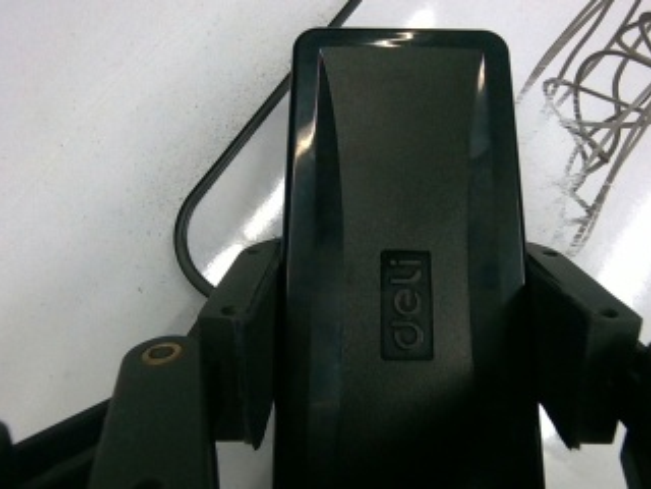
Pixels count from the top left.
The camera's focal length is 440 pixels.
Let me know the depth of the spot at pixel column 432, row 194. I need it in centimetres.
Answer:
Its depth is about 8.0 cm.
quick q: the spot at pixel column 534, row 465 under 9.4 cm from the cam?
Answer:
Yes
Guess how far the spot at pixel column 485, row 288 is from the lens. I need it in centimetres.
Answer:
The camera is 7.6 cm from the spot at pixel column 485, row 288.
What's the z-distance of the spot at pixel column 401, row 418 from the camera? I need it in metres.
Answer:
Close to 0.071 m.
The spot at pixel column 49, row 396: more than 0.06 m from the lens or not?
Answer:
Yes
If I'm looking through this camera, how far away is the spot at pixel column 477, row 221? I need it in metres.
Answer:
Looks like 0.079 m.
